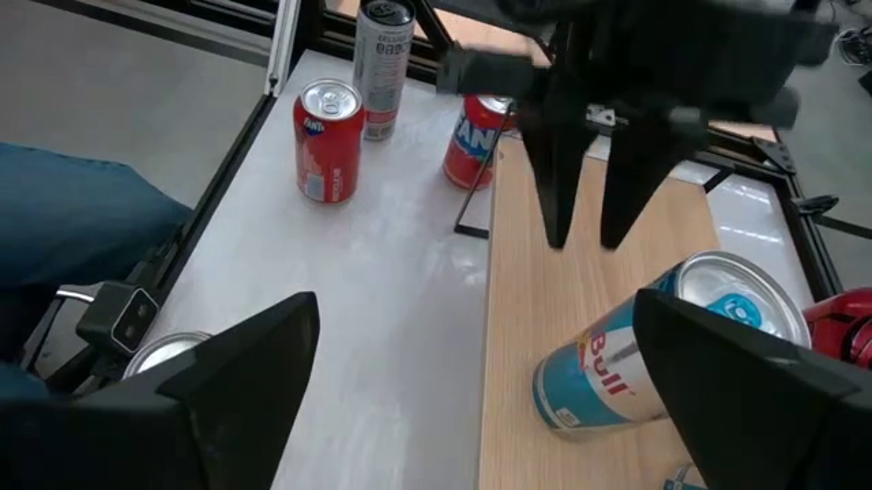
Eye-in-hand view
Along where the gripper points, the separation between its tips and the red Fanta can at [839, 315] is 3.5 in.
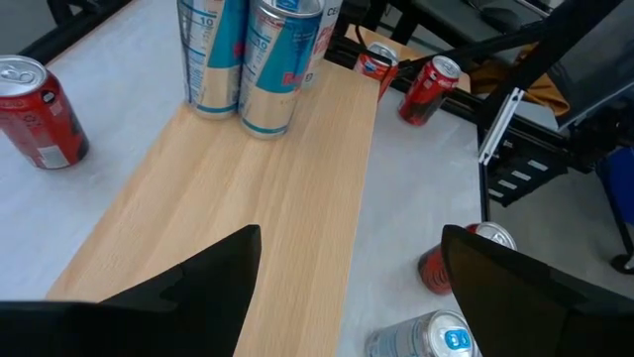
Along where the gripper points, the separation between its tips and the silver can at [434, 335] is 4.6 in.
